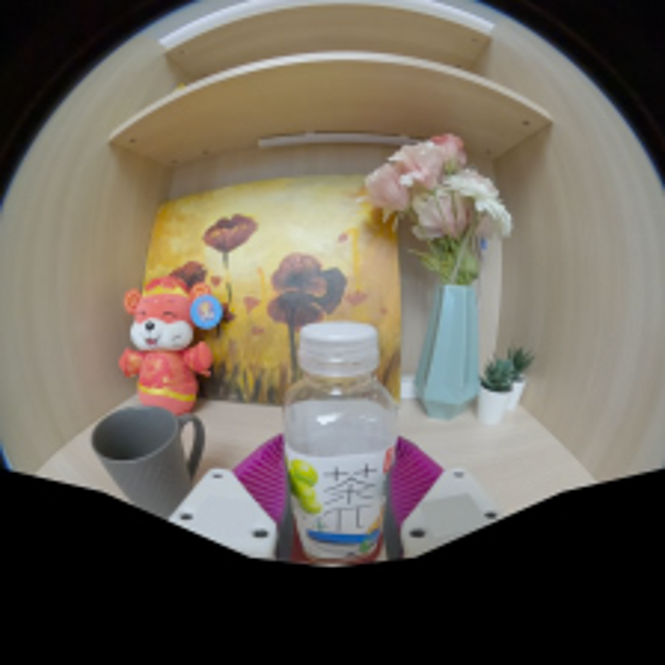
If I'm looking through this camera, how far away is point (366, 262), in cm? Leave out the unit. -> 39.7
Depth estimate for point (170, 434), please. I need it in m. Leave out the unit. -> 0.180
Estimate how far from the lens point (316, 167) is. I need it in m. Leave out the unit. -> 0.431
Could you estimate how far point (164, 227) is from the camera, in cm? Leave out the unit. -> 42.6
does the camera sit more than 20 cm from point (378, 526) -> no
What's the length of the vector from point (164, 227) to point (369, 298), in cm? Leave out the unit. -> 44.4
